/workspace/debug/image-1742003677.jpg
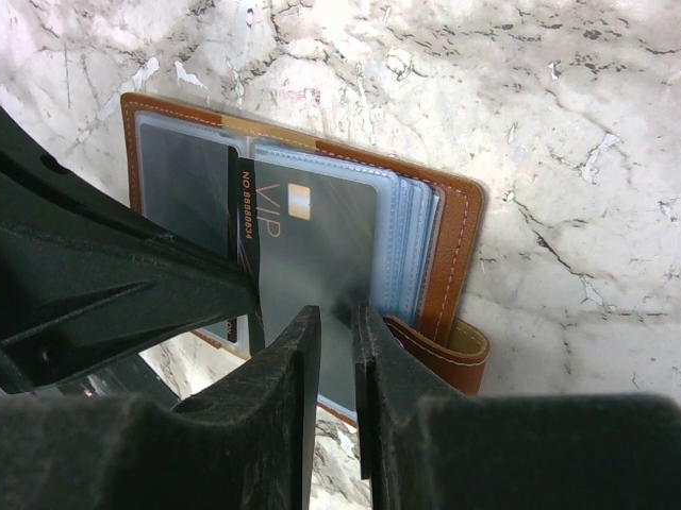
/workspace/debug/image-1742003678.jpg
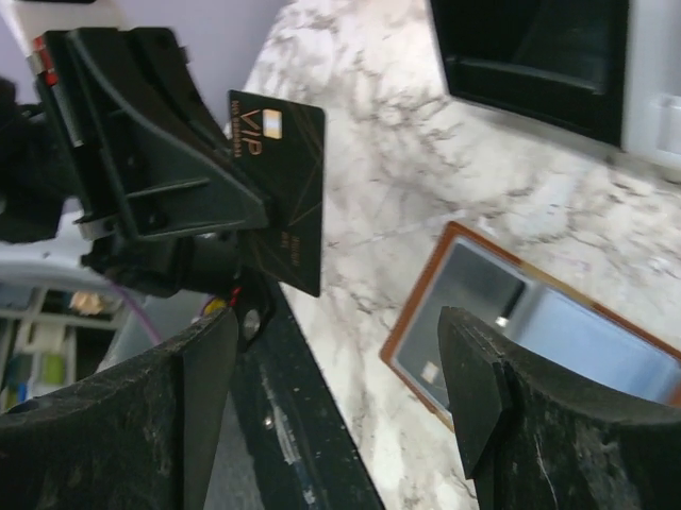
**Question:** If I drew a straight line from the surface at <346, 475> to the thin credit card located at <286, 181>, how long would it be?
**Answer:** 22.8cm.

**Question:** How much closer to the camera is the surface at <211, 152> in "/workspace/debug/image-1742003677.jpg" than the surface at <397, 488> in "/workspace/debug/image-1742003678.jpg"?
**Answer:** 11.3cm.

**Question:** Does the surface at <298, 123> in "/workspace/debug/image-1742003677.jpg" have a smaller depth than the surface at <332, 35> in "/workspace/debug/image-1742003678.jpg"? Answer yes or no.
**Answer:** Yes.

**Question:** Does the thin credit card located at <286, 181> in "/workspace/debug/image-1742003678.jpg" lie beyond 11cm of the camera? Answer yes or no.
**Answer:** Yes.

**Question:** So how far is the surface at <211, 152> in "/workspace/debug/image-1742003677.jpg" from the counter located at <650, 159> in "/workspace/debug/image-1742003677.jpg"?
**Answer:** 14.0cm.

